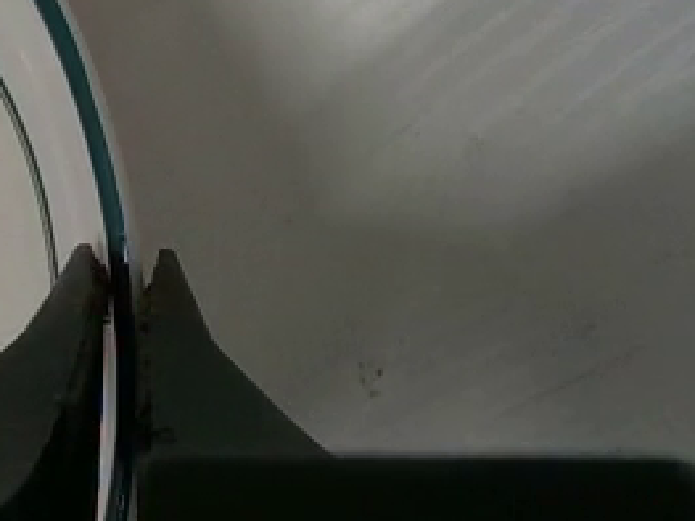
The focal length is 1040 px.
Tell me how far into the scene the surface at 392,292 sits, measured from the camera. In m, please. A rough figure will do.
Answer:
around 0.18 meters
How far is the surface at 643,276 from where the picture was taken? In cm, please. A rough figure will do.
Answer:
around 17 centimeters
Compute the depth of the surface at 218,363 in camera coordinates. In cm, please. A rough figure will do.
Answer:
around 10 centimeters
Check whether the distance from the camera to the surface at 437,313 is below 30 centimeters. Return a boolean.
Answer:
true
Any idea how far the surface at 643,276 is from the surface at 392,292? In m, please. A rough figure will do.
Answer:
around 0.04 meters
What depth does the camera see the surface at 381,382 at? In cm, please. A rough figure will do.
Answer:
around 19 centimeters
